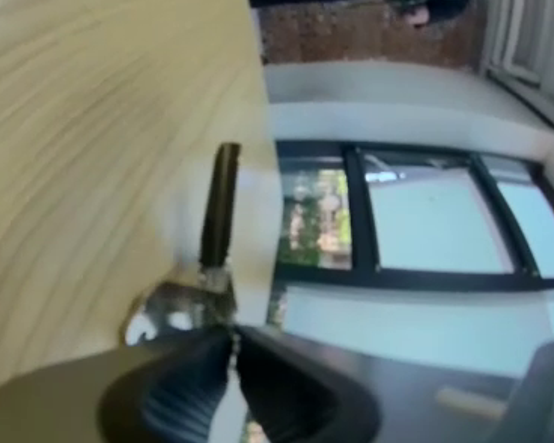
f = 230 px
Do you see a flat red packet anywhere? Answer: no
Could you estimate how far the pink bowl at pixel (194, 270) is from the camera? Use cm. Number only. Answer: no pink bowl in view
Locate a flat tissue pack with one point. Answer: not visible
